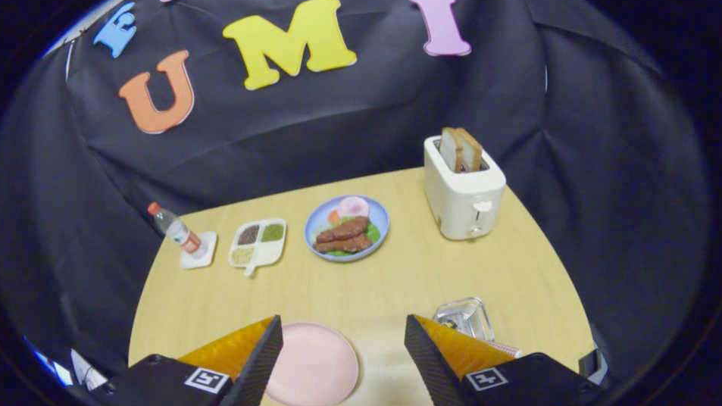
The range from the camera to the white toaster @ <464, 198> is 0.411 metres.
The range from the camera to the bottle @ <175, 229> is 0.474 metres.
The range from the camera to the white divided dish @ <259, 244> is 0.561 metres.
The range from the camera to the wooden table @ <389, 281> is 0.457 metres.
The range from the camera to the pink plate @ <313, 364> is 0.324 metres.
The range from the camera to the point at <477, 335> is 0.319 metres.
